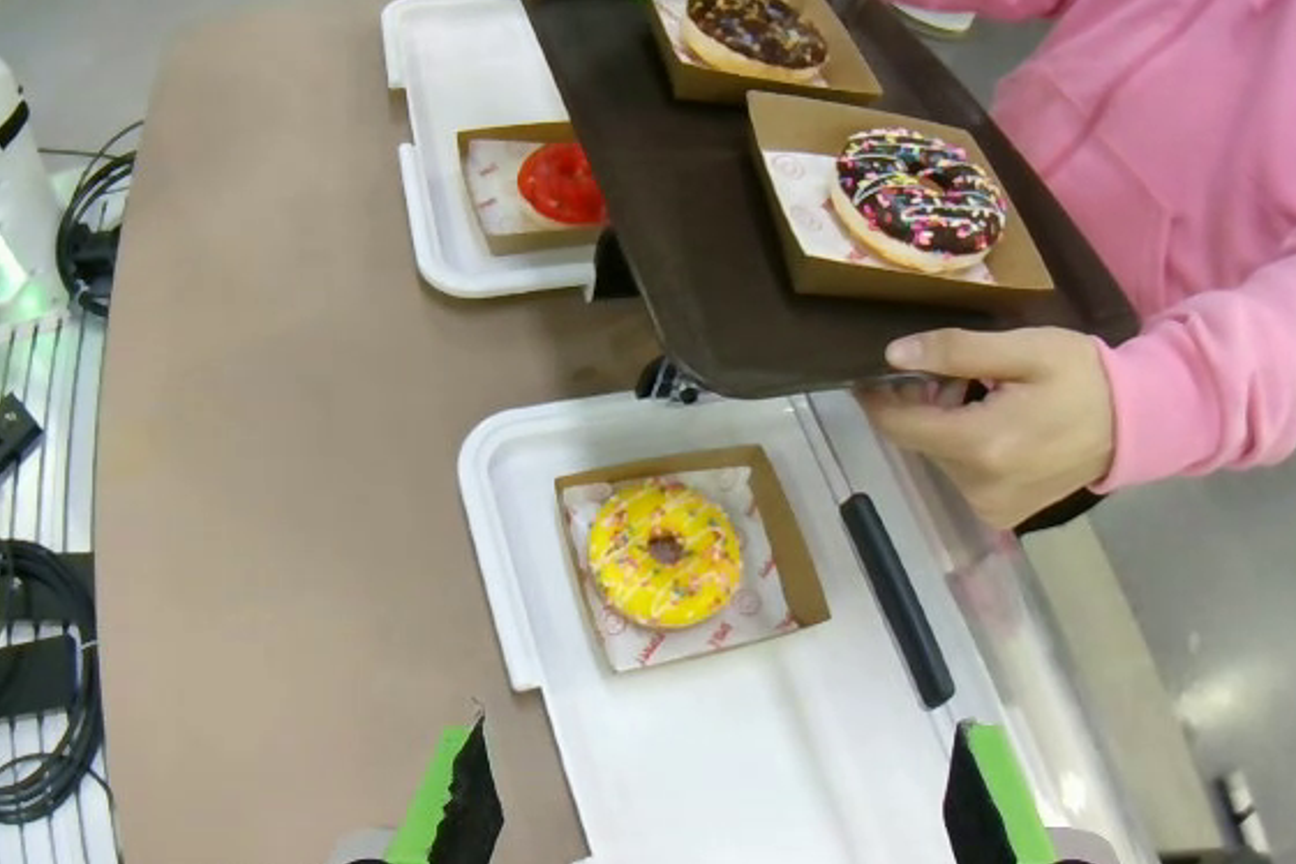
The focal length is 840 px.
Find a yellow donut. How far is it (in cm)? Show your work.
Location: (664, 546)
Edge pixels: (590, 554), (740, 554)
Size in pixels = 740 - 590 = 150 px
True size ~ 9.2 cm
Distance = focal length * true size / size in pixels = 840 * 9.2 / 150 = 51.5 cm
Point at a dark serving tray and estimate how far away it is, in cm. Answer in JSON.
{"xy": [684, 188], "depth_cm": 39.6}
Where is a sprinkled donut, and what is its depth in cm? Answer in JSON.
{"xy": [911, 192], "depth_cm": 38.5}
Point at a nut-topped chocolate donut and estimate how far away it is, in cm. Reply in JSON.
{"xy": [745, 31], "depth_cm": 43.3}
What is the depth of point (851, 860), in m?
0.465
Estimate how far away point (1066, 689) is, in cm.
52.9
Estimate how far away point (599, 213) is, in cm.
62.5
